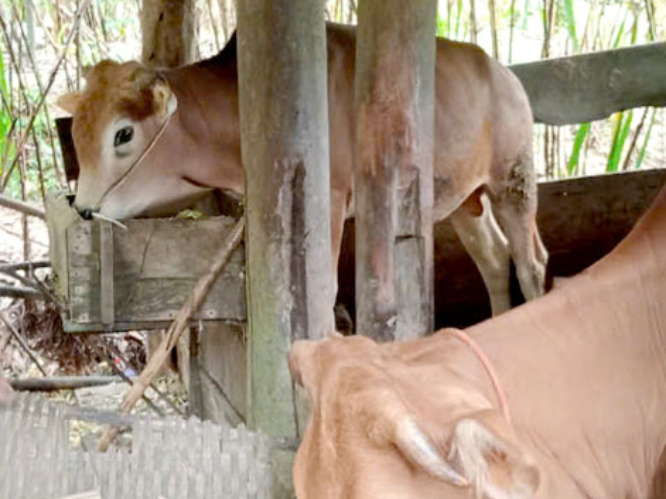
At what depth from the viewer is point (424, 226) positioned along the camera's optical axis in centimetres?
395

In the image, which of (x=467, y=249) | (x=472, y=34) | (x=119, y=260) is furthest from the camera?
(x=472, y=34)

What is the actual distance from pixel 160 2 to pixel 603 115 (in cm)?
264

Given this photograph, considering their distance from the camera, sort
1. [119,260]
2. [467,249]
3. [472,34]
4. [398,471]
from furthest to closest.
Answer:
[472,34], [467,249], [119,260], [398,471]

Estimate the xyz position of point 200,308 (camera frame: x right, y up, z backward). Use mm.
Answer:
(-505, -226, -4786)

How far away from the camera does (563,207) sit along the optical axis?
710cm

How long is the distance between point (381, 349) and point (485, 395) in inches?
10.0

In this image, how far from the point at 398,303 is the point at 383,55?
2.53ft

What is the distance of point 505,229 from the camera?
6.95 m

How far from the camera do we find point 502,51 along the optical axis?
11836 mm

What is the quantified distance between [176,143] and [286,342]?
6.19 feet

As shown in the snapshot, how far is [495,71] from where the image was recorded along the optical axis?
6.71 m

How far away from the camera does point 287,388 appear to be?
445 cm

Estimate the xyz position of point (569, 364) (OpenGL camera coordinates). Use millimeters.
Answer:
(550, -268, -2968)

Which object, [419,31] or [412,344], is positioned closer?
[412,344]

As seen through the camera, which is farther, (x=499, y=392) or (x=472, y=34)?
(x=472, y=34)

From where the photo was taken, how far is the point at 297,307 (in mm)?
4342

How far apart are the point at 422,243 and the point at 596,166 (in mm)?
9037

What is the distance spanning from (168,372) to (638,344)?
4553mm

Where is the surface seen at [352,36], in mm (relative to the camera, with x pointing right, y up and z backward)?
(95, 1054, -6302)

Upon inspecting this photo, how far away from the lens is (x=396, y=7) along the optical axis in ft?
12.2

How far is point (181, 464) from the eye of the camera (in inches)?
139
